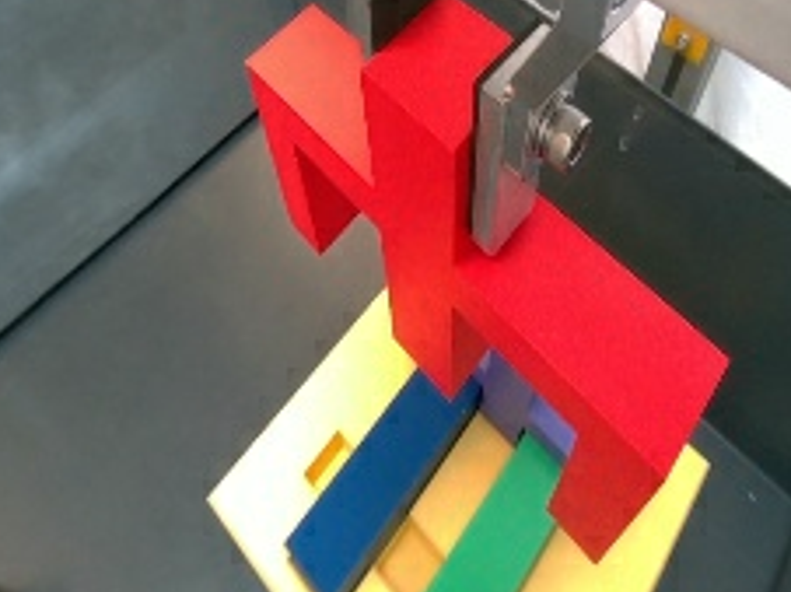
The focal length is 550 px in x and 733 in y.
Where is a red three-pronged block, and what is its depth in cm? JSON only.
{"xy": [386, 138], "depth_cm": 14.2}
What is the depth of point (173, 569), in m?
0.37
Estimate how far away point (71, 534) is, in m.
0.38
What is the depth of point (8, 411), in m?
0.42
